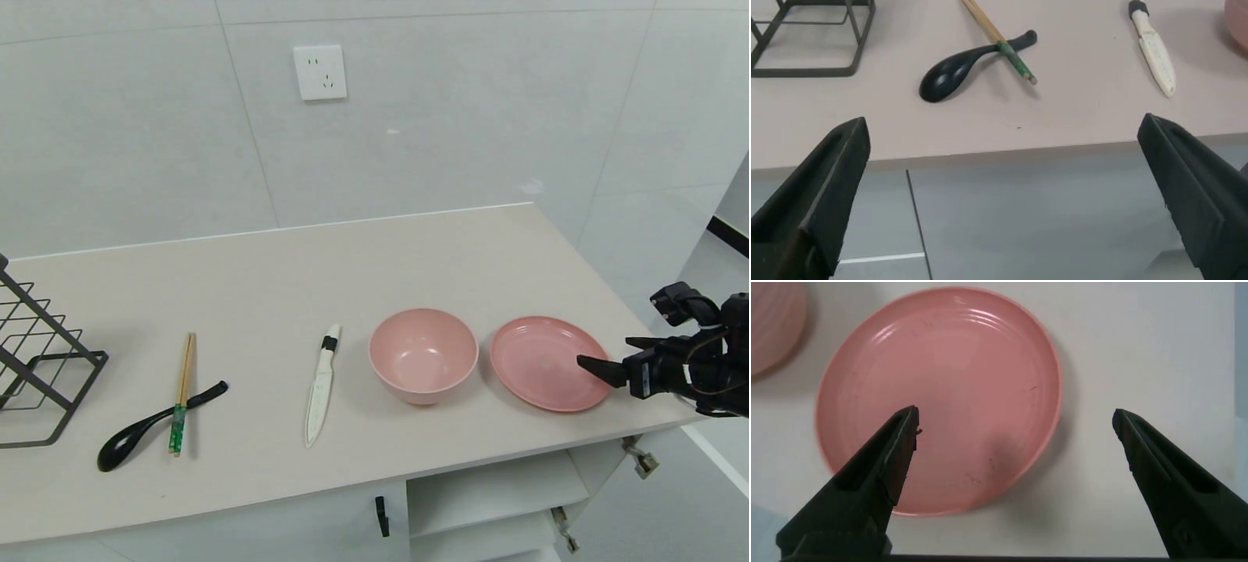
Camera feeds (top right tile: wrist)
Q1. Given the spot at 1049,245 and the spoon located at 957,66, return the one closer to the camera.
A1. the spoon located at 957,66

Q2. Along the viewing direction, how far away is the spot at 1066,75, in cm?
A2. 40.6 centimeters

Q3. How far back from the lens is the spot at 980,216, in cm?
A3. 44.4 centimeters

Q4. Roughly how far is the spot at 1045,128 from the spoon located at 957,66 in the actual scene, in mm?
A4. 107 millimeters

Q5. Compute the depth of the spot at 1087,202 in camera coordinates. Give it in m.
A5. 0.455 meters

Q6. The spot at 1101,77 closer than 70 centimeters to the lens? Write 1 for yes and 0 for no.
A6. 1

